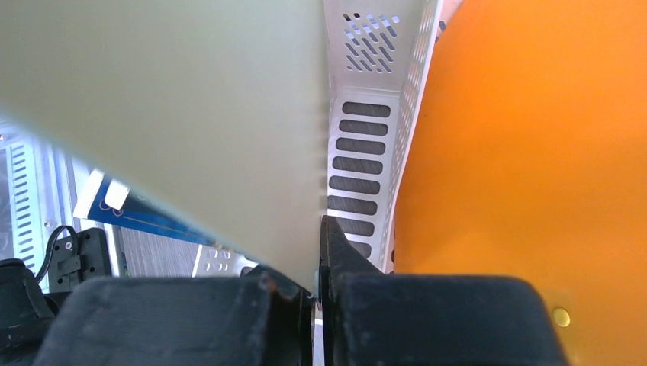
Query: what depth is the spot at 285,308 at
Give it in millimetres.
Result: 44mm
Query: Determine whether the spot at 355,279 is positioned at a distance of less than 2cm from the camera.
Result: No
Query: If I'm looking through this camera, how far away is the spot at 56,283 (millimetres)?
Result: 384mm
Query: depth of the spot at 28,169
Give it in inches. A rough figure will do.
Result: 17in
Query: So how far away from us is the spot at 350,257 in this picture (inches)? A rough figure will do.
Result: 4in
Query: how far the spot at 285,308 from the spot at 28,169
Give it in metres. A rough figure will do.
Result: 0.55m
